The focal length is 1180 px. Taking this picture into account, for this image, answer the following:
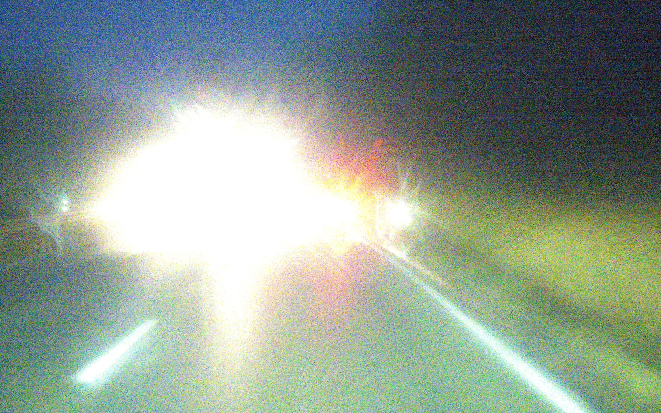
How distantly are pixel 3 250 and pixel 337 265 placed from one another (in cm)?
693

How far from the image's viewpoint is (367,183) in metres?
25.2

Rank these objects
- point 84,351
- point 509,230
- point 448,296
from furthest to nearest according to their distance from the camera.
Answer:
point 509,230
point 448,296
point 84,351

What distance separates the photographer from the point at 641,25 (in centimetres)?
2408

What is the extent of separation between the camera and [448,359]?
10406 millimetres

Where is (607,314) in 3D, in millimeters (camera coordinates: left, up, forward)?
(-3127, -1253, 13235)

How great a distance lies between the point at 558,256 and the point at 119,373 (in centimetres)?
1033

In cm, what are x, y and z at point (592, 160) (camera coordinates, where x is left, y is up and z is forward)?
(-667, 103, 2975)

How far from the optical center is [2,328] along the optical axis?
1270 cm

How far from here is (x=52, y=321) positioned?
41.7ft

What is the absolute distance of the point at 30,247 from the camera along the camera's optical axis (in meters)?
25.5

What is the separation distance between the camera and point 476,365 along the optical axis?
9.96m

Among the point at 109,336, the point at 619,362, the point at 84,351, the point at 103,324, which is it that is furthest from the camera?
the point at 103,324

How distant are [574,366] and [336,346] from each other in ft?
7.21

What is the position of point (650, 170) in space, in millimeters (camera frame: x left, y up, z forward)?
(-6078, 605, 22255)

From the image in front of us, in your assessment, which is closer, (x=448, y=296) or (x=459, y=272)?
(x=448, y=296)

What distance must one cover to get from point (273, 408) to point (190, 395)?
2.42 ft

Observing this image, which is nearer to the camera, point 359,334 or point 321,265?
point 359,334

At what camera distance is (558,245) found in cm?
1899

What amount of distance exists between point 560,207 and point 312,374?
52.6 ft

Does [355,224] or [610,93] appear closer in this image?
[355,224]

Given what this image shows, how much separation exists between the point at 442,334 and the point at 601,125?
17029mm

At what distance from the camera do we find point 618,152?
27880mm
